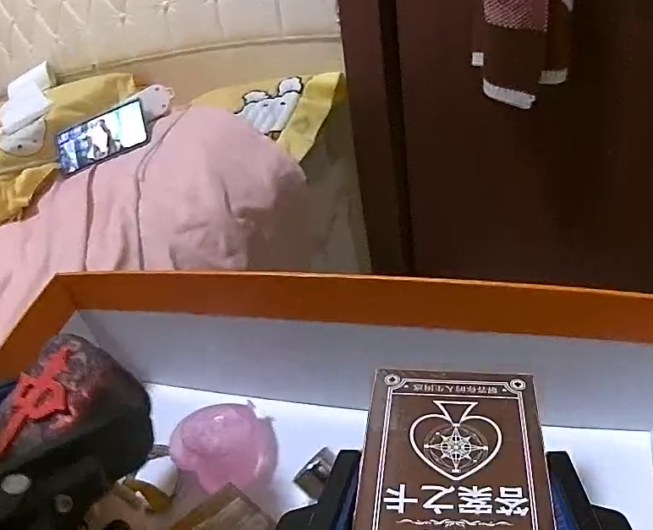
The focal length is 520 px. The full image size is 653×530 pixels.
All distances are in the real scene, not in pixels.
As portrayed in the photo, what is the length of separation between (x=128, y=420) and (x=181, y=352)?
0.08m

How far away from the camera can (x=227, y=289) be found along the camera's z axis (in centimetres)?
17.4

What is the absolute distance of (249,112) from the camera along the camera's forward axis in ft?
2.23

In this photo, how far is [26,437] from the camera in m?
0.12

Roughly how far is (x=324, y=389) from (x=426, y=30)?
559mm

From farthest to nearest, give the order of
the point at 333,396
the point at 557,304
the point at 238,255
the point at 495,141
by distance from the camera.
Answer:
the point at 495,141
the point at 238,255
the point at 333,396
the point at 557,304

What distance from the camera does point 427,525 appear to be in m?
0.09

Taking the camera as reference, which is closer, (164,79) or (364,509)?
(364,509)

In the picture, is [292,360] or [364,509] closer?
[364,509]

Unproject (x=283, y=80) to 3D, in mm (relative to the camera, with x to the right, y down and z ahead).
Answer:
(-70, -262, 714)

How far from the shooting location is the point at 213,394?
218 mm

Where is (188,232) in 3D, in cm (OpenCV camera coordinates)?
(-14.6, -3.6, 53.6)

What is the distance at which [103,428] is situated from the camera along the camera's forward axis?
0.403ft

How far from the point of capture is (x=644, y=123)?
1.756ft

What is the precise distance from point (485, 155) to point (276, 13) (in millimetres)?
362

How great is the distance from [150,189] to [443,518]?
0.57m

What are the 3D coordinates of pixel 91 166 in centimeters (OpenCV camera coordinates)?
(-37.0, -15.8, 74.7)

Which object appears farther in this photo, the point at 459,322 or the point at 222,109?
the point at 222,109

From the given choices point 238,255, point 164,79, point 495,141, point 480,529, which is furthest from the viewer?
point 164,79

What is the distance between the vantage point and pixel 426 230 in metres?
0.81

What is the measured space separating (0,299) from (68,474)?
520mm

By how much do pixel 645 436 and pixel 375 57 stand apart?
605 mm

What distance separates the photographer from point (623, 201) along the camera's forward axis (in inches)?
24.06
